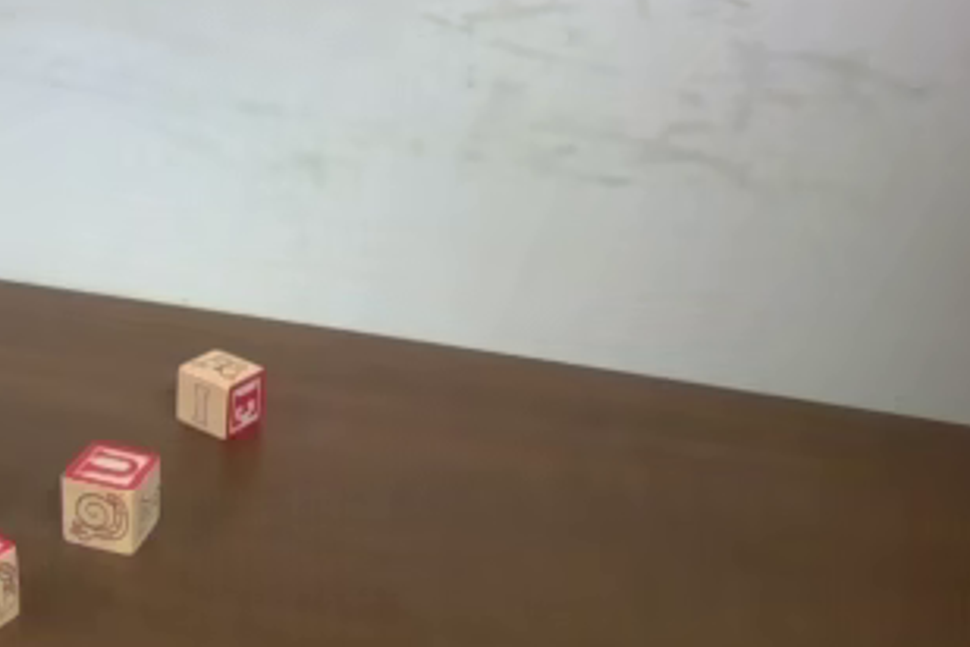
> Edge to edge, how wide is the red-lettered block near x=111, y=497? I need it in cm. Just the number.
3.6
> How far back from the lens is the red-lettered block near x=111, y=497? I need it in cm. Just the number.
39.5
